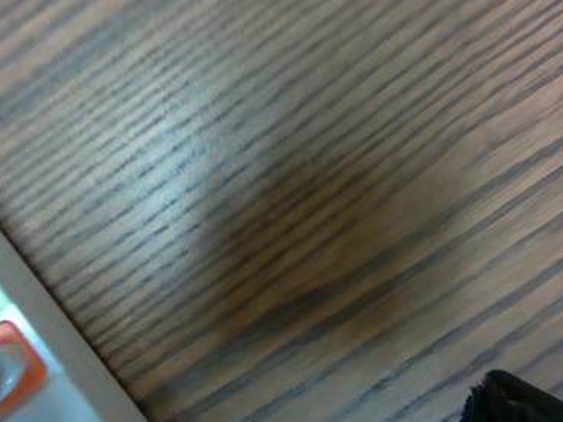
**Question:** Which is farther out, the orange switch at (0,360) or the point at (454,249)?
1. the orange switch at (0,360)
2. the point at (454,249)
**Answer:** 2.

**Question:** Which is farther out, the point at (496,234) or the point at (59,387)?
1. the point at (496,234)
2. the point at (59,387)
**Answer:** 1.

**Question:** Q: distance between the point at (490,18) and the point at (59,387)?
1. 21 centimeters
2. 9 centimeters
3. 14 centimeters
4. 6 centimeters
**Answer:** 3.

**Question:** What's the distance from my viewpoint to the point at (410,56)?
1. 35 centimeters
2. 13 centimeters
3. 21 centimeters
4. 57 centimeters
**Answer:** 2.

